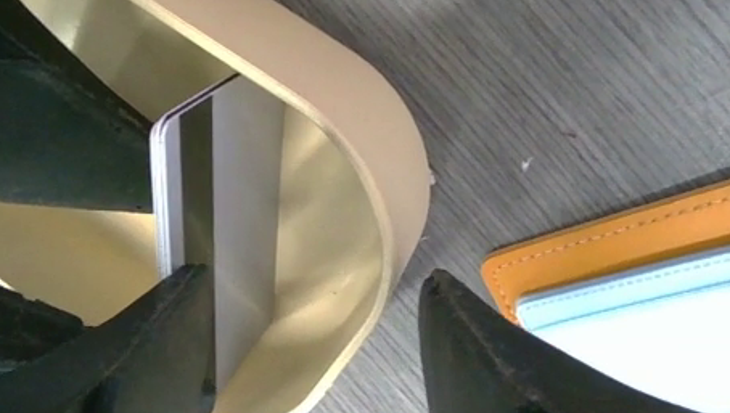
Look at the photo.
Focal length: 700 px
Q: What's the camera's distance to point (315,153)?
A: Roughly 18.3 cm.
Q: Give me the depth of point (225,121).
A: Approximately 15.5 cm.
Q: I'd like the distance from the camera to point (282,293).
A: 19.6 cm.
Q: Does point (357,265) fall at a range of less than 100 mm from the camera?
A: No
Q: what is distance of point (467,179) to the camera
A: Looks like 17.5 cm.
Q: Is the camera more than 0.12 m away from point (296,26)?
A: Yes
